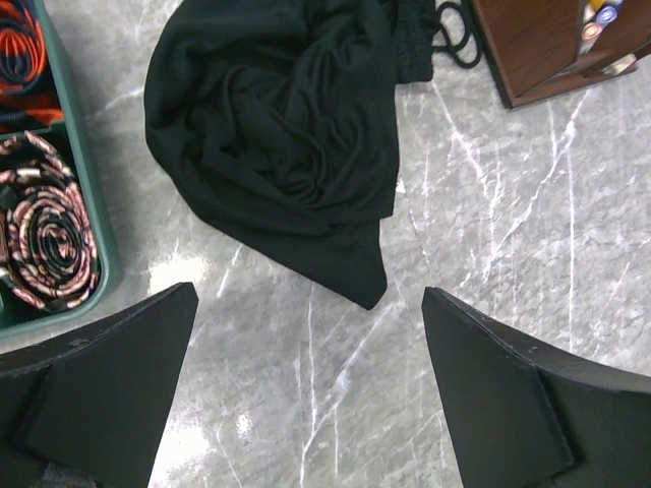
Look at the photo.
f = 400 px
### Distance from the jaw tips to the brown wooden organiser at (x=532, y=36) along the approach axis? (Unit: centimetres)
Roughly 31.1 centimetres

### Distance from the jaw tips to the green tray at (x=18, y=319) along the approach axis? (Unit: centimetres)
Roughly 3.0 centimetres

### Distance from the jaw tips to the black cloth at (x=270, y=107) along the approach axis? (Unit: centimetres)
Roughly 19.9 centimetres

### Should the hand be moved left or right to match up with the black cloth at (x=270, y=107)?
Left

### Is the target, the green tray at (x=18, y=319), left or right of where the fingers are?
Left

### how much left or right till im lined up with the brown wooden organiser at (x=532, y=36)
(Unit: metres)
Right by 0.198 metres

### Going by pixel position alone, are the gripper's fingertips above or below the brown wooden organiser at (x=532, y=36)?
Below

